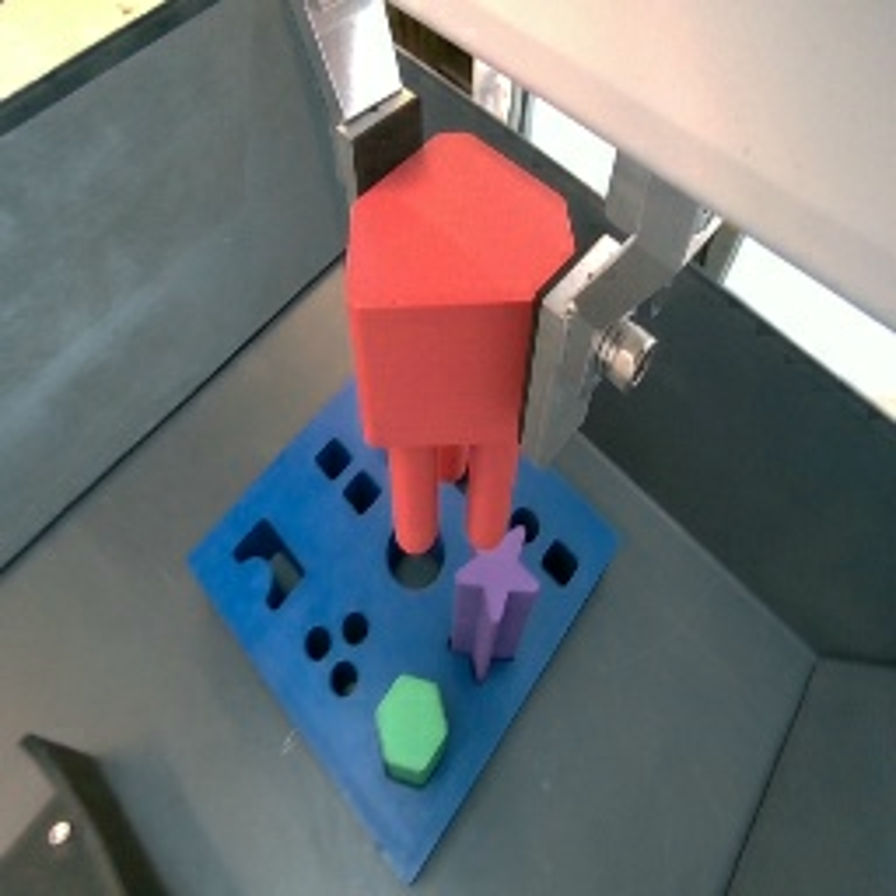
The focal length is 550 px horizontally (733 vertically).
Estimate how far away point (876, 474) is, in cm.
34.0
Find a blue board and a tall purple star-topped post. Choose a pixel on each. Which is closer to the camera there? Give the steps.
Blue board: at (306, 572), depth: about 39.4 cm
Tall purple star-topped post: at (495, 596), depth: about 28.4 cm
Comparison: 28.4 < 39.4
Closer to the camera: tall purple star-topped post
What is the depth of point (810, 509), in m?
0.379
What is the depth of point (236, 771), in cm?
38.9
